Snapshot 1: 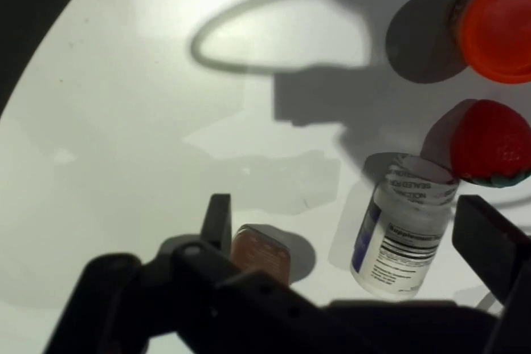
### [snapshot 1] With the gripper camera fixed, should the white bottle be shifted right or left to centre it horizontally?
left

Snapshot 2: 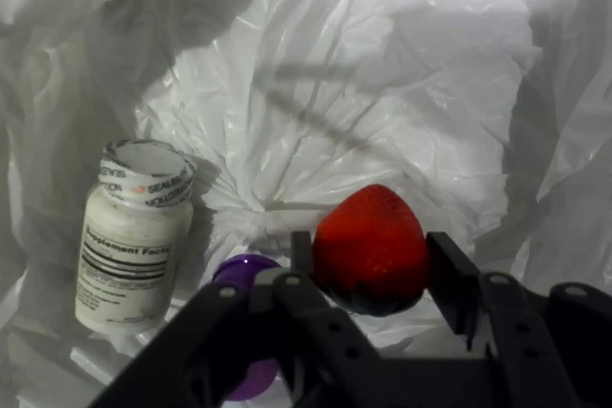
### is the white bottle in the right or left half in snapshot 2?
left

